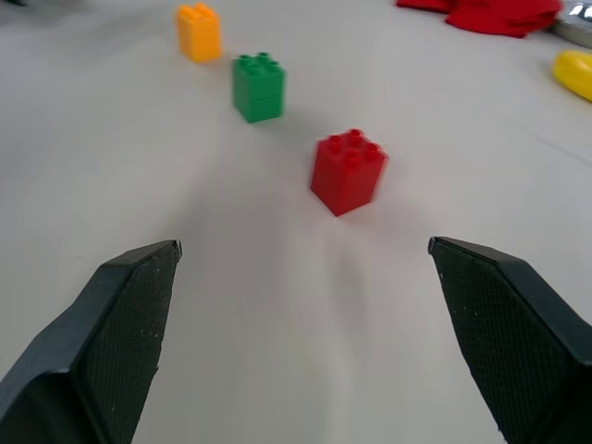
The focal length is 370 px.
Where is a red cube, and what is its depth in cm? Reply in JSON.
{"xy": [350, 162], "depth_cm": 20.3}
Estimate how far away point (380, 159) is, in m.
0.209
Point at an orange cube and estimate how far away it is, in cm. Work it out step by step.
Position in the image: (198, 22)
Edges: (178, 34), (219, 30)
Size in the image = √((219 - 178)² + (34 - 30)²) = 41 px
Physical size ≈ 3.9 cm
Depth = focal length · physical size / size in the image = 370 · 3.9 / 41 = 35.2 cm
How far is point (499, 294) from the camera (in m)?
0.071
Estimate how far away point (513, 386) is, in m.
0.067
